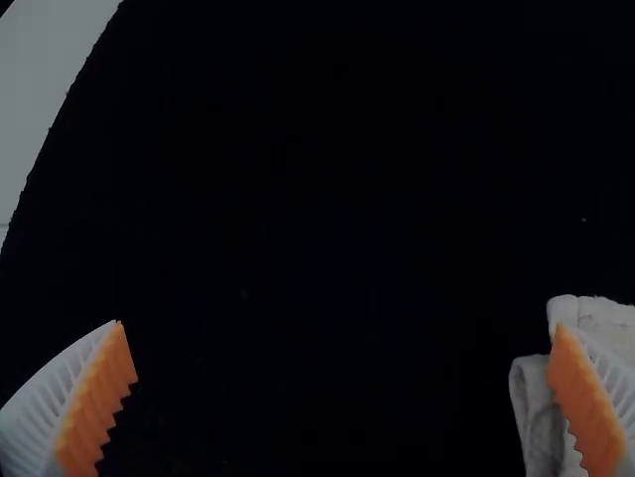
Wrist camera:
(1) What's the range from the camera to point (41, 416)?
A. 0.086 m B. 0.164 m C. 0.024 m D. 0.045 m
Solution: A
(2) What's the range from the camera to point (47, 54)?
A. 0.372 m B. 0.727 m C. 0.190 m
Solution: A
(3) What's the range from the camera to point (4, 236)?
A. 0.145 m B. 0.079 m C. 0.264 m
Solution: C
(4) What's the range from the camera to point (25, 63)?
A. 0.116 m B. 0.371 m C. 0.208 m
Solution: B
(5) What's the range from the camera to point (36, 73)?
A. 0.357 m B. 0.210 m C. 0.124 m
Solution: A
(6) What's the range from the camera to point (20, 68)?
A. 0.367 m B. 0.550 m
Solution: A
